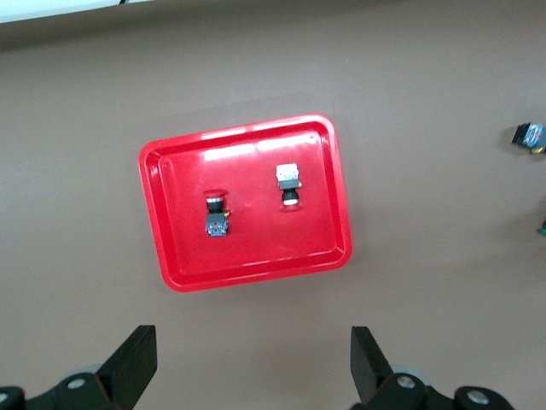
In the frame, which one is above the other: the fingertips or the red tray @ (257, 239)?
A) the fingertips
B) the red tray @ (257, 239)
B) the red tray @ (257, 239)
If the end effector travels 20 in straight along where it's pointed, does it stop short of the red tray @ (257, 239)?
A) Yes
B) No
B) No
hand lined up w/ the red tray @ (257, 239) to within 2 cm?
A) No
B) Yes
A) No
